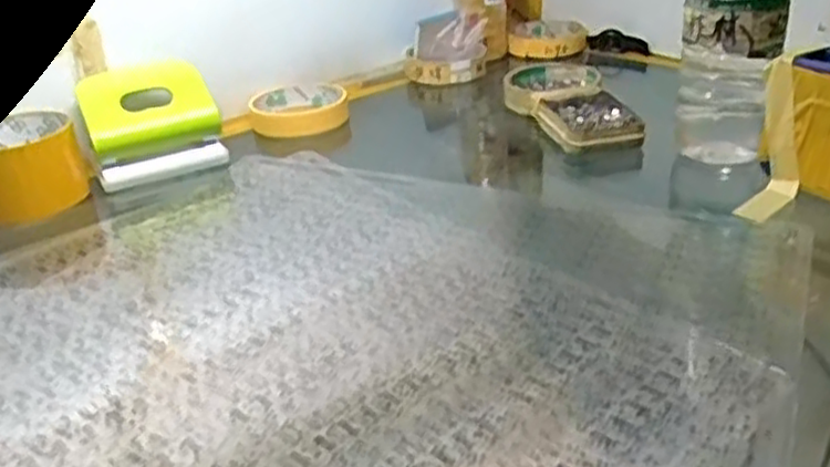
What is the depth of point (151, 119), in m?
0.604
